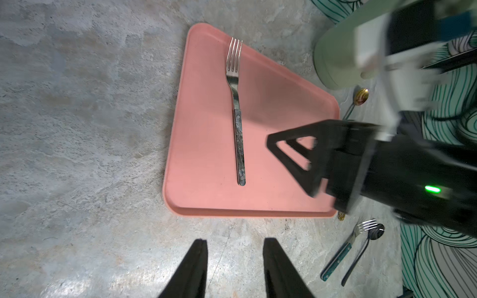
fingertip-to-teal-handled fork near (343, 254) distance	16in
